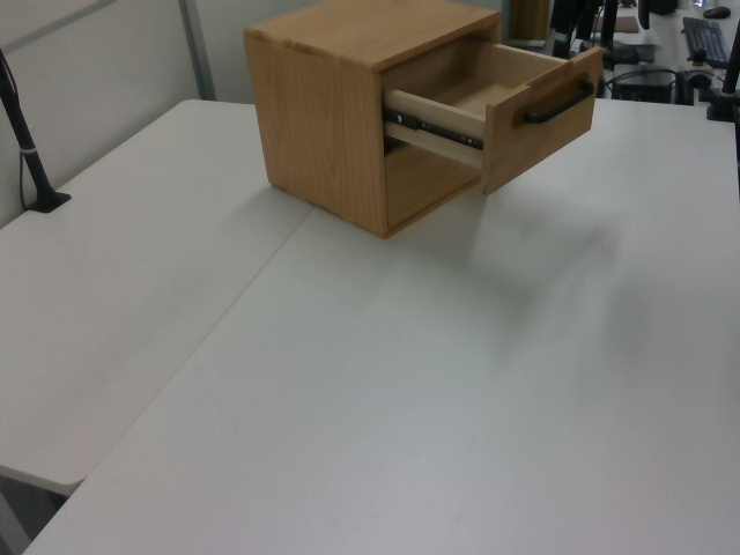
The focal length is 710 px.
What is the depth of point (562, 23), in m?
0.949
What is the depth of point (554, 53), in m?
0.994
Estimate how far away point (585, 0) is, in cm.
95.7
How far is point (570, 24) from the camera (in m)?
0.961
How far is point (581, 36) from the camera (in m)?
1.059
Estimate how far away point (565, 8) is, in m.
0.936
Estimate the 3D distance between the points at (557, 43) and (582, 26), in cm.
10.0
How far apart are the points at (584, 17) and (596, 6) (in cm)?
2.7
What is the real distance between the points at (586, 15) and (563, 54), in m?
0.100
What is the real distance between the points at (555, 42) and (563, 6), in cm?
5.6
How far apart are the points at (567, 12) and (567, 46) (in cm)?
5.8
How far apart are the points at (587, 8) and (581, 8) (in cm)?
8.8
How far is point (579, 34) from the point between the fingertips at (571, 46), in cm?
4.4
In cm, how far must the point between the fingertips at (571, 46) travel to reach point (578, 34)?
4.5
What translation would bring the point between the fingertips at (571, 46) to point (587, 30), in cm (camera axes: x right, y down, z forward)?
2.9, -3.0, 1.8
